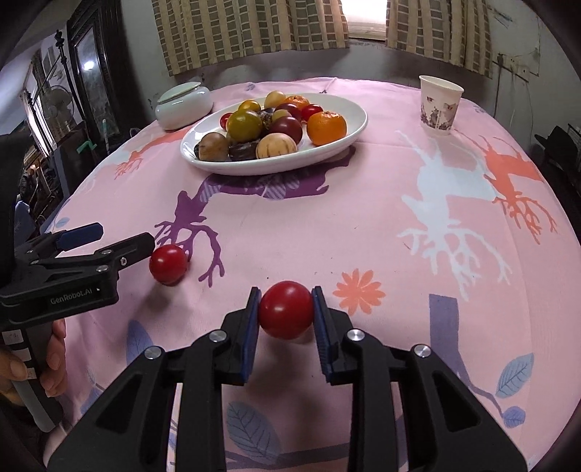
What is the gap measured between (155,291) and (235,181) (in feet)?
0.460

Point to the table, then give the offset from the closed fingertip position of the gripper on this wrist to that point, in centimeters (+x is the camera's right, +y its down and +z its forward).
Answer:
[363, 225], offset (5.9, -4.6, 4.2)

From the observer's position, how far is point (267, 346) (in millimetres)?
124

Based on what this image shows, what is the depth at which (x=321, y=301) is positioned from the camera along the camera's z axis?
10.3 cm

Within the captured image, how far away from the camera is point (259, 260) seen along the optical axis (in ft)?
0.540

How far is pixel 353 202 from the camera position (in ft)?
0.620

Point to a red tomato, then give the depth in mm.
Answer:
(286,309), 102 mm

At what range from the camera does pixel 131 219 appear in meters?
0.225

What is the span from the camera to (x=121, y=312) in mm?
147

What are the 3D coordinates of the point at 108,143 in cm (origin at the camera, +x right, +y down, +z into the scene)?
(-128.6, -67.4, 111.0)

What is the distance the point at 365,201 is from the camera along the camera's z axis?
7.42 inches

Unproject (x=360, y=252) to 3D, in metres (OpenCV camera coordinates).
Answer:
(0.053, 0.011, 0.157)

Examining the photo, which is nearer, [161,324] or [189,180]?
[161,324]

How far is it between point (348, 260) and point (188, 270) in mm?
125

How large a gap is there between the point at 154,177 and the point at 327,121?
0.821 ft

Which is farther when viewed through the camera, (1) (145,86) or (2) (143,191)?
(1) (145,86)

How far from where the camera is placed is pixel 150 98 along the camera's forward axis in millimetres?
1063

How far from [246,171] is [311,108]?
0.159 metres

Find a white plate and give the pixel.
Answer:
[358,120]

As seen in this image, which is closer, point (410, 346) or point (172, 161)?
point (410, 346)
